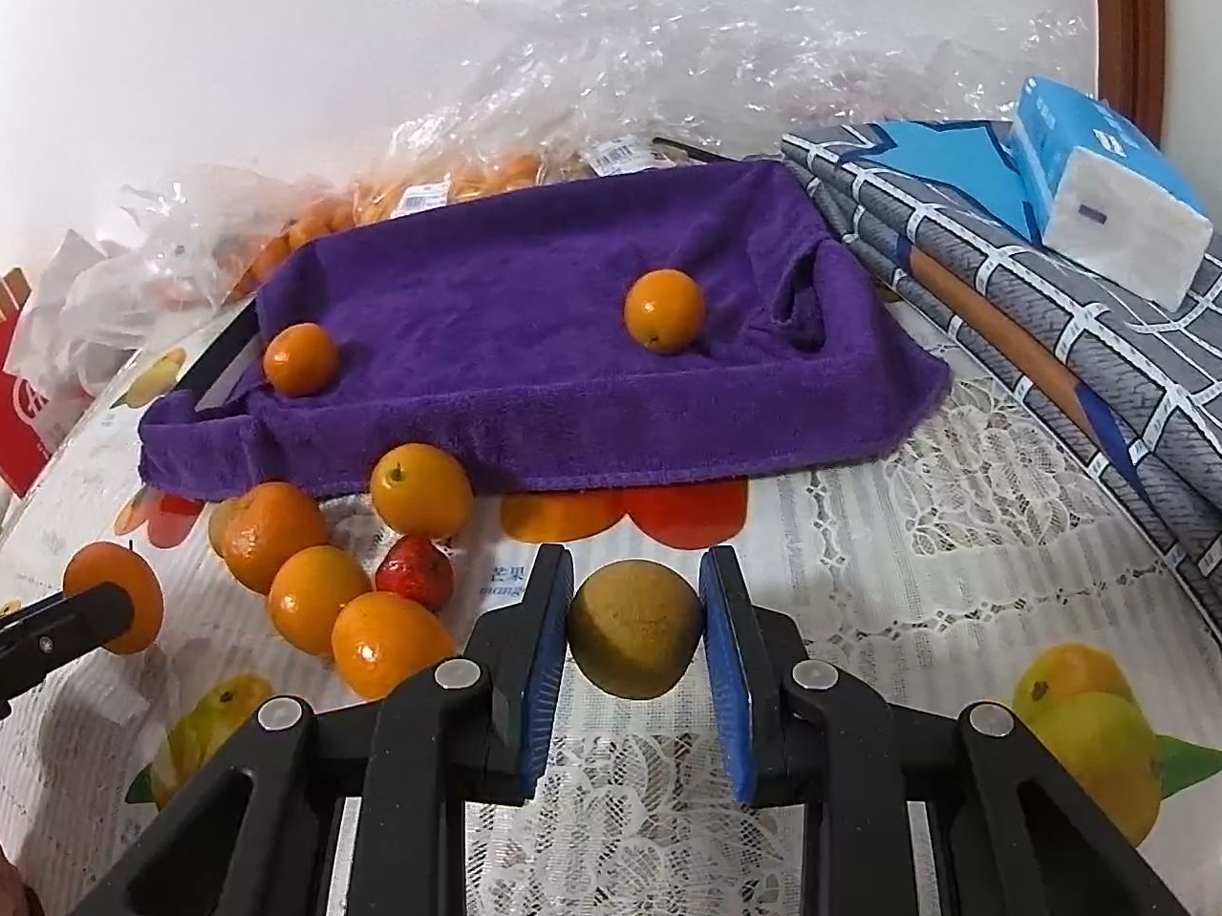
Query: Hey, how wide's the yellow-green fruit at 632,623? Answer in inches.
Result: about 1.0 in
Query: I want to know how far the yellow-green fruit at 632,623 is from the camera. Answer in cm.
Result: about 10.4 cm
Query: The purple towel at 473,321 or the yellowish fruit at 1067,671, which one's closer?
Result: the yellowish fruit
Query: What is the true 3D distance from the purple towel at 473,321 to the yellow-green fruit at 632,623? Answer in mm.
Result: about 222 mm
